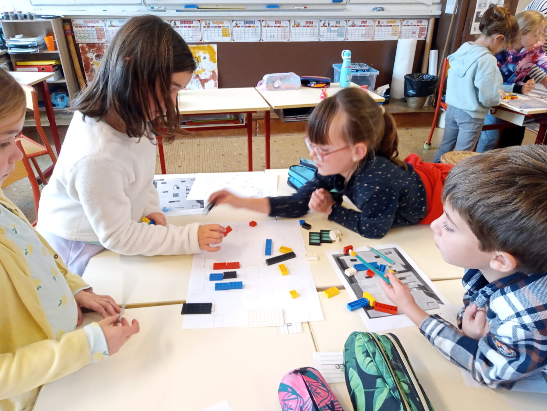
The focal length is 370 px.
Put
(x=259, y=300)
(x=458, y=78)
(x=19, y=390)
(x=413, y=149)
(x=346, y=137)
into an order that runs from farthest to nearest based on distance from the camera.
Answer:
(x=413, y=149)
(x=458, y=78)
(x=346, y=137)
(x=259, y=300)
(x=19, y=390)

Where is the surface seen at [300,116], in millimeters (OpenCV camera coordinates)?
(196, -652, 2713)

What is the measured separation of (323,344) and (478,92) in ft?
7.89

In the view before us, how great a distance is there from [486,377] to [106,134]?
977mm

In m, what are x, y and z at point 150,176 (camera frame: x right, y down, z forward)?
(-0.39, -0.09, 1.18)

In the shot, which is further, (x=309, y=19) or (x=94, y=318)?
(x=309, y=19)

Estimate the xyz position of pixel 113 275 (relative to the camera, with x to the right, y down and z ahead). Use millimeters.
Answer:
(-414, 180, 953)

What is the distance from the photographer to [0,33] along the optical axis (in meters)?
3.33

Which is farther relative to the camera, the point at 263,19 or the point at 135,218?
the point at 263,19

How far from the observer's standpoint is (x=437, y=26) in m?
3.87

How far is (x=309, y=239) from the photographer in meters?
1.09

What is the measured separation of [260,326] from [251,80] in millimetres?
3491

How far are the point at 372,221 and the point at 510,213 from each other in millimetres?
511

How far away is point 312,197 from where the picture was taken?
1188 millimetres

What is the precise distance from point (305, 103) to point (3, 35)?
290 centimetres

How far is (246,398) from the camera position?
2.14ft

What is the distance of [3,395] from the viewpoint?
59 centimetres

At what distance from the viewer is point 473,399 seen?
663mm

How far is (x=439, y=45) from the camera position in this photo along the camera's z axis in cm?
386

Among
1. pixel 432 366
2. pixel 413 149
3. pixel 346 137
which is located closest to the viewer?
pixel 432 366

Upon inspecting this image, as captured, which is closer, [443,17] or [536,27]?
[536,27]

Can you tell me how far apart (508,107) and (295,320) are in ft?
7.79

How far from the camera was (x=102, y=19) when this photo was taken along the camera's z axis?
345cm
